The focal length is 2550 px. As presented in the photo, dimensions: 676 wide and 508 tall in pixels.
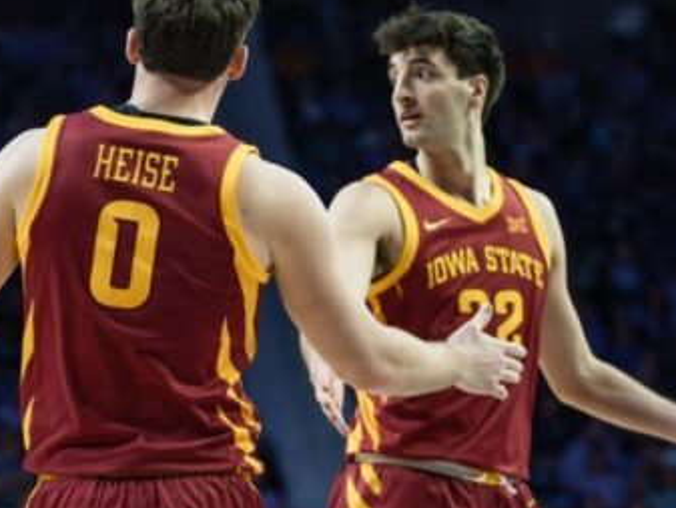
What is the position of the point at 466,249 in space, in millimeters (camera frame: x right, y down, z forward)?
(370, -12, 7394)

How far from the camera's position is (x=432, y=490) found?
7.28 m

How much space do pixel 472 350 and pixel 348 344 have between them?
1.02ft

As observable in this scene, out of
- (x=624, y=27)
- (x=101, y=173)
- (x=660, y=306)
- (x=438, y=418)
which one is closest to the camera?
(x=101, y=173)

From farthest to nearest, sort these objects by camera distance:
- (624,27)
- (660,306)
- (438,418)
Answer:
(624,27)
(660,306)
(438,418)

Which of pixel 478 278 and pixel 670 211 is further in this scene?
pixel 670 211

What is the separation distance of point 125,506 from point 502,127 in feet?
69.4

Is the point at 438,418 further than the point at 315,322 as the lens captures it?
Yes

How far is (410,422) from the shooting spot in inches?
288

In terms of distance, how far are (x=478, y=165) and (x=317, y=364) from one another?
0.87m

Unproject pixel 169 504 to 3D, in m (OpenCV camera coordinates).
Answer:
(-0.38, 0.56, 5.74)

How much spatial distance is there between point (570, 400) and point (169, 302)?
2.43 m

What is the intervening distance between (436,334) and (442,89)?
746 millimetres

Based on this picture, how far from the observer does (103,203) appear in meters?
5.70

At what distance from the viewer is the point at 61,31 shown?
1123 inches

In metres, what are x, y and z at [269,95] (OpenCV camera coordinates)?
(-0.72, -1.67, 26.76)

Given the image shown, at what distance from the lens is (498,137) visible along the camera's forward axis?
26.4 metres

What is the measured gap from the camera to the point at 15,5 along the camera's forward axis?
1180 inches

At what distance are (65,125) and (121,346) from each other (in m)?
0.52

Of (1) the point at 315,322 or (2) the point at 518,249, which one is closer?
(1) the point at 315,322

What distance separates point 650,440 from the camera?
22.3 metres

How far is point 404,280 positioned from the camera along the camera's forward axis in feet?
24.2

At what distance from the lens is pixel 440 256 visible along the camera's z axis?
737 centimetres
